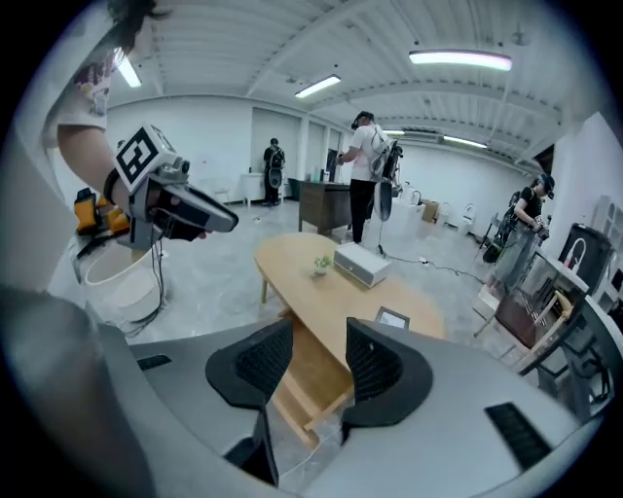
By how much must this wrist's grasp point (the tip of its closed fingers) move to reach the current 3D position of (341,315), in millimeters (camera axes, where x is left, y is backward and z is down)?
(-81, -359, 174)

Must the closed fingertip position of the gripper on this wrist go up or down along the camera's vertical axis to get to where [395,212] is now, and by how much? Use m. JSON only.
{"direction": "up", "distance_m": 0.703}

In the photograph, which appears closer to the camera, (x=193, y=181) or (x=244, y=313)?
(x=244, y=313)

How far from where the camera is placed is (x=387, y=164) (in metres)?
1.353

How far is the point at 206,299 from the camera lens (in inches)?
36.98

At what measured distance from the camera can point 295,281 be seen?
1.958 ft

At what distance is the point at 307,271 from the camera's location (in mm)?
660

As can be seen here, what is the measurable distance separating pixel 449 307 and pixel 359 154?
1.745m

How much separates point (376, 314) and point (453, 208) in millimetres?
5572

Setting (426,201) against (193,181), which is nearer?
(193,181)

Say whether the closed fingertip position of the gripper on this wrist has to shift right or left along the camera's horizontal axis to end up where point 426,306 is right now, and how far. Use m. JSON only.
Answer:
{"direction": "right", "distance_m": 0.450}

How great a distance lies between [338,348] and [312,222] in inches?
67.61

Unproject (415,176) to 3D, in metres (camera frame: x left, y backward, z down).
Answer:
(-3.402, -4.356, -2.549)

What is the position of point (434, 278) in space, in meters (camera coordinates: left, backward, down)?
(-1.349, -1.439, 0.356)

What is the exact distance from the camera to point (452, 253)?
6.993 feet

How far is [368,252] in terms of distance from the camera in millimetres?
717

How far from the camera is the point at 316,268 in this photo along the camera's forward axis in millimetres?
635

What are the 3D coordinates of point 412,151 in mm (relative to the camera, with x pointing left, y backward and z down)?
(-3287, -4107, -3436)

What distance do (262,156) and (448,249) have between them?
4.941 m

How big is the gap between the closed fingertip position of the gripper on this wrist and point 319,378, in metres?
0.440

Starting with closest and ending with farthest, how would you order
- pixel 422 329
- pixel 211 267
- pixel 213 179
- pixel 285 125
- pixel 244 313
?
pixel 422 329, pixel 244 313, pixel 211 267, pixel 213 179, pixel 285 125

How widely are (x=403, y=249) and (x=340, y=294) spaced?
191.8 centimetres

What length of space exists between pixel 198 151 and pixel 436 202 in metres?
6.810

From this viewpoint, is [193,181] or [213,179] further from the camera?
[213,179]

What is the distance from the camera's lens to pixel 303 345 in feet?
1.505

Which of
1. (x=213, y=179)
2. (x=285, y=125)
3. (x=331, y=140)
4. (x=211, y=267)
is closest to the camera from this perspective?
(x=211, y=267)

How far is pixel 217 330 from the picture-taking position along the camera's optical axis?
752mm
